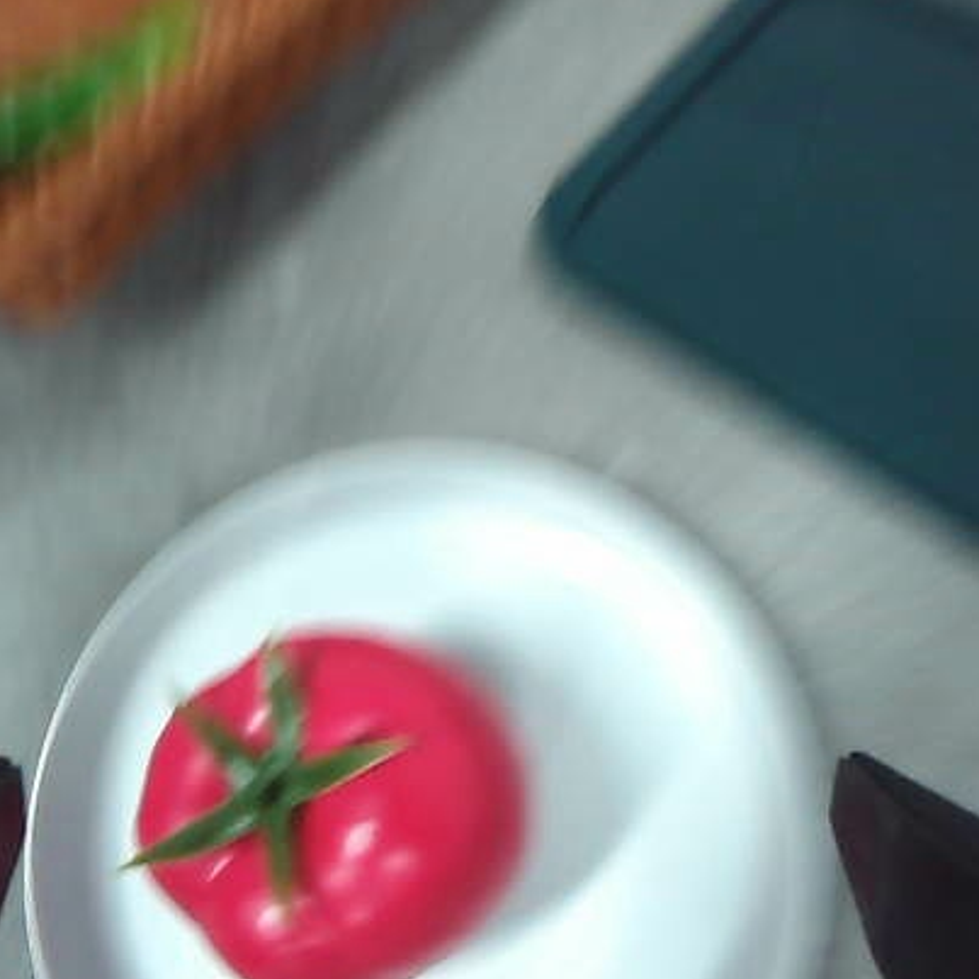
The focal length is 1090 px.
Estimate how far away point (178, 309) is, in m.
0.344
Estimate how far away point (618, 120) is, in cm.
33.4
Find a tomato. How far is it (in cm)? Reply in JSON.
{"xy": [329, 810], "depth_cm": 21.5}
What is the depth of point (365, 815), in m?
0.213
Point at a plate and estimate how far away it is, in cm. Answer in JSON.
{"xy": [642, 970], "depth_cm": 24.2}
